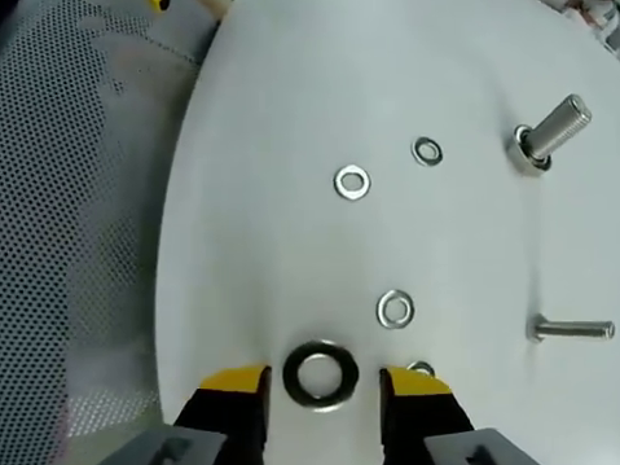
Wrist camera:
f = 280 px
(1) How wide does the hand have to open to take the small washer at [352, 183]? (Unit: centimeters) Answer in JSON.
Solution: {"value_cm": 1.9}
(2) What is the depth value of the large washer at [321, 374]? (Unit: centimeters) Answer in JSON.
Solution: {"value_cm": 12.3}
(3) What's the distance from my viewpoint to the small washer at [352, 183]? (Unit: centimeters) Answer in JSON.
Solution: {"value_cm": 14.0}
